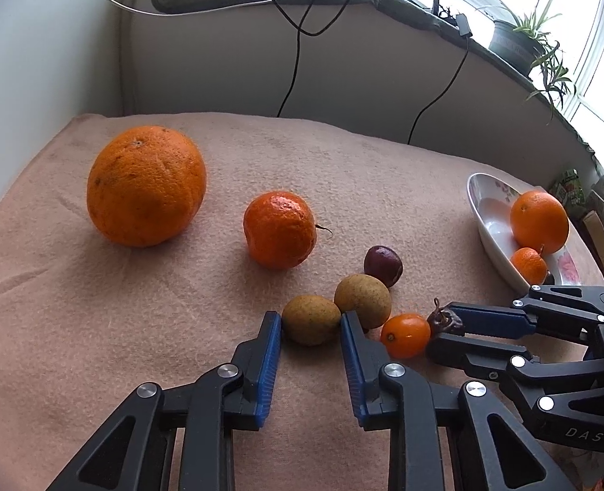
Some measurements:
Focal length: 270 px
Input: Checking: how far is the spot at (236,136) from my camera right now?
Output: approximately 0.22m
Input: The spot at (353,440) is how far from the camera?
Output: approximately 0.09m
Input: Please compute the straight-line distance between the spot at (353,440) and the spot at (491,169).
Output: approximately 0.43m
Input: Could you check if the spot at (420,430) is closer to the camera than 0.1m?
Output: yes
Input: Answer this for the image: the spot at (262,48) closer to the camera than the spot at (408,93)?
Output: yes
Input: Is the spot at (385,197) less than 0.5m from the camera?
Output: yes
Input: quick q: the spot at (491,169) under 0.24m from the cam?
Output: no
